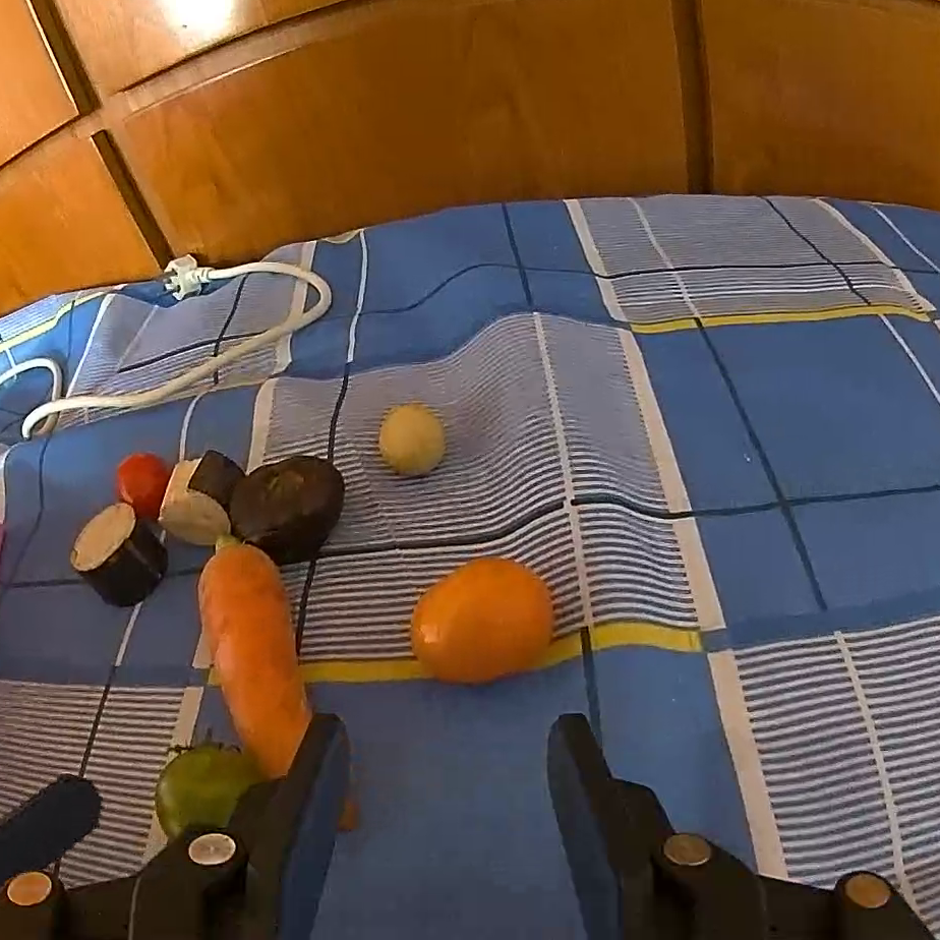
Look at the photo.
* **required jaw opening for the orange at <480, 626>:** 3.9 centimetres
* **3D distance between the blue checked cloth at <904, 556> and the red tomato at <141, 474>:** 29.2 centimetres
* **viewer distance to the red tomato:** 24.5 centimetres
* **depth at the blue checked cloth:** 16.3 centimetres
